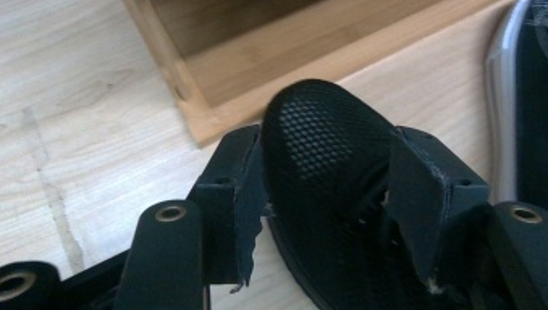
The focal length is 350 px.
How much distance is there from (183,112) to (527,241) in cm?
23.2

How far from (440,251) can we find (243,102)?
0.202 metres

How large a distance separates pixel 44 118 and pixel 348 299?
253mm

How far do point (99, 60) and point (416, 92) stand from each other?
0.258 metres

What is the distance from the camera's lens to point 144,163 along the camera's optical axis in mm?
253

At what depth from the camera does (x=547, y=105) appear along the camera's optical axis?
20.5 cm

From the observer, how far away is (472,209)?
7.3 centimetres

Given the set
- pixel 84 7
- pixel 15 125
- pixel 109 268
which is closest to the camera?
pixel 109 268

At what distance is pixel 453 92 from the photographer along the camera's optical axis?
0.872 ft

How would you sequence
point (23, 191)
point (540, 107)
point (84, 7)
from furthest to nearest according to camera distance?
point (84, 7) > point (23, 191) > point (540, 107)

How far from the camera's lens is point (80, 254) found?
22.9 centimetres

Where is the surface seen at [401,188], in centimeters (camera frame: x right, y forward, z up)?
(3.5, 9.3, -0.9)

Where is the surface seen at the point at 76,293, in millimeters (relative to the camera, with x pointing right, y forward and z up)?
(-36, 66, -25)

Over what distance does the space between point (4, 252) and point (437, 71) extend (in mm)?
331

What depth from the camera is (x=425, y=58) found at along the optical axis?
281 millimetres

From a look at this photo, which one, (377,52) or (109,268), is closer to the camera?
(109,268)

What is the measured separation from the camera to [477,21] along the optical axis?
0.295m

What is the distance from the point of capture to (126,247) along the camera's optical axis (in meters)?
0.229

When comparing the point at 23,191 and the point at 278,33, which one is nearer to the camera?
the point at 23,191

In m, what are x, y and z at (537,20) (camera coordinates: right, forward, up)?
(0.195, 0.243, 0.100)

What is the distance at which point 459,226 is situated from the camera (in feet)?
0.244

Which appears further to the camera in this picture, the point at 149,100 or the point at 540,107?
the point at 149,100

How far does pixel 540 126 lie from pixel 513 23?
103 mm
